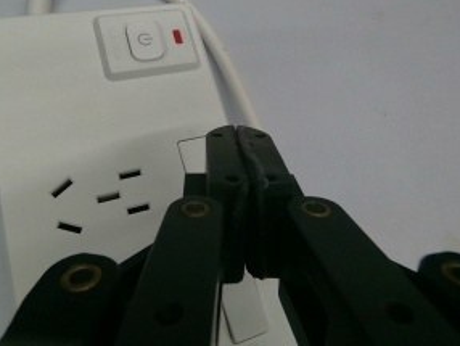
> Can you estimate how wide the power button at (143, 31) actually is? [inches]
About 0.5 inches.
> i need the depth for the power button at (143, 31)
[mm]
About 141 millimetres.
